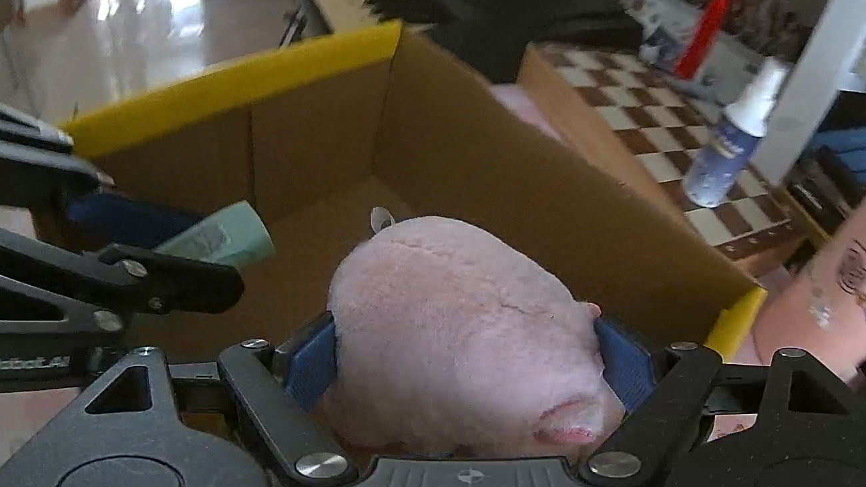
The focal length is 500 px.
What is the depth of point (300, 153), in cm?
27.9
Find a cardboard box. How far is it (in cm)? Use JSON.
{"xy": [320, 132], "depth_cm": 28.1}
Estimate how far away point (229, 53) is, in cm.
177.1
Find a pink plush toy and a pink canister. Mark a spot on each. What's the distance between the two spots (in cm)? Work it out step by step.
Pink plush toy: at (465, 347), depth ≈ 11.7 cm
Pink canister: at (836, 319), depth ≈ 24.7 cm
Gap in the image plane ≈ 23.9 cm
Depth gap = 24.7 - 11.7 = 13.0 cm
Straight-line distance = √(gap in the image plane² + depth gap²) = √(23.9² + 13.0²) = 27.2 cm
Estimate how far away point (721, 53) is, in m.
0.549
